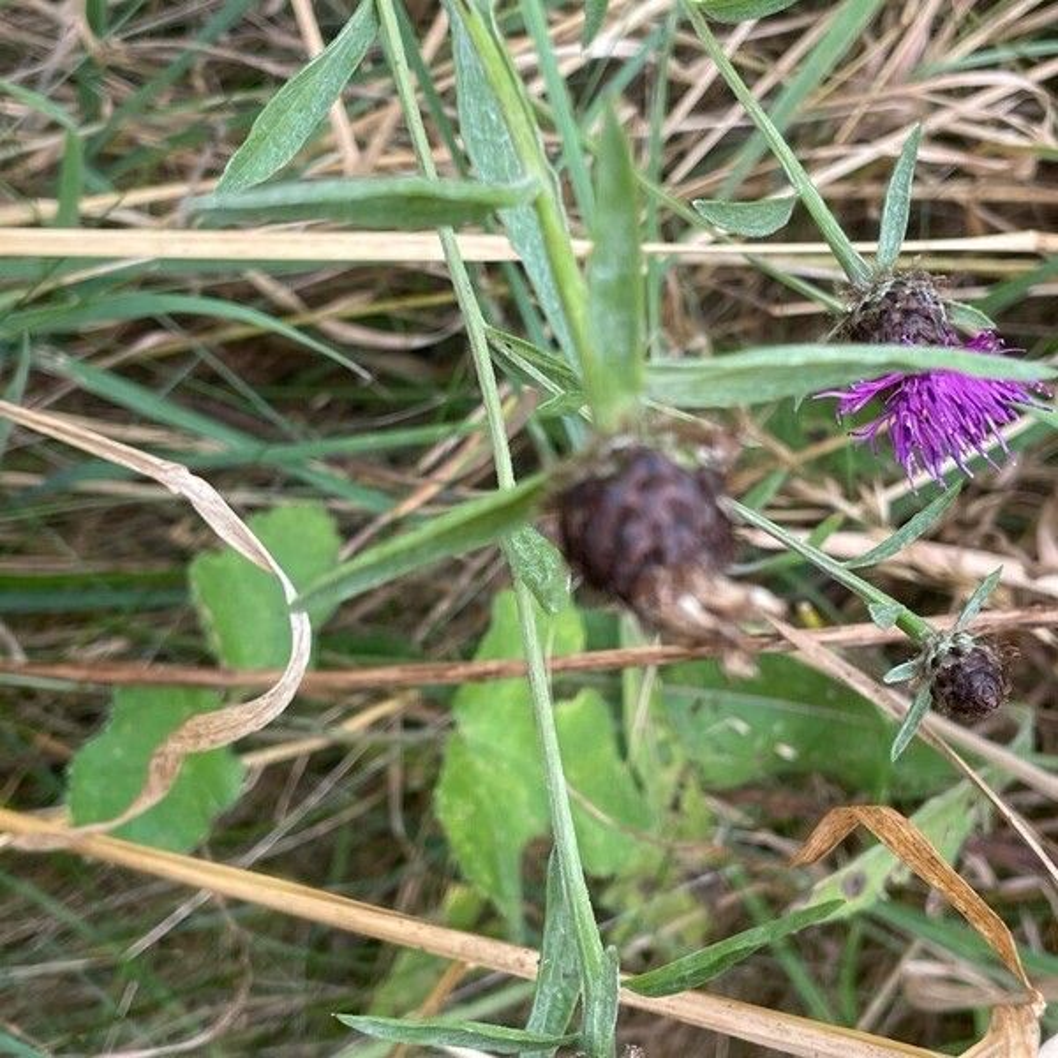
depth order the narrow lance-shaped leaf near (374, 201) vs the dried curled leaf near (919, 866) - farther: The dried curled leaf.
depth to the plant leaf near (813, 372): 23.1 cm.
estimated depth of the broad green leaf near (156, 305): 37.2 cm.
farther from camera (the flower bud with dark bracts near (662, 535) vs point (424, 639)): Point (424, 639).
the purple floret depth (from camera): 32.9 cm.
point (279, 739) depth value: 45.0 cm.
